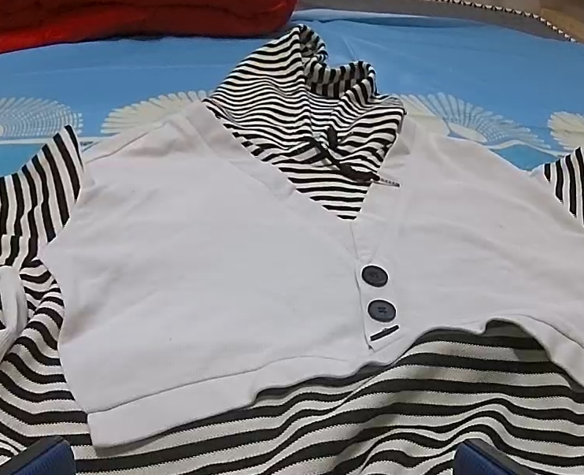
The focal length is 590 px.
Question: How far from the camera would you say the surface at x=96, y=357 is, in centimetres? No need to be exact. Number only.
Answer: 36

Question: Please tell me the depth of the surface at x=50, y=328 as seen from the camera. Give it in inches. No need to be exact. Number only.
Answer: 14

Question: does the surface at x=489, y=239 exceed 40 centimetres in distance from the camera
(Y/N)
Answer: Y

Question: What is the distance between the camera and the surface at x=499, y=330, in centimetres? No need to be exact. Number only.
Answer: 36

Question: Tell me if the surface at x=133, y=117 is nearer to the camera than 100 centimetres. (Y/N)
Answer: Y

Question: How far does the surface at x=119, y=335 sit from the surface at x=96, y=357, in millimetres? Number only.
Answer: 25

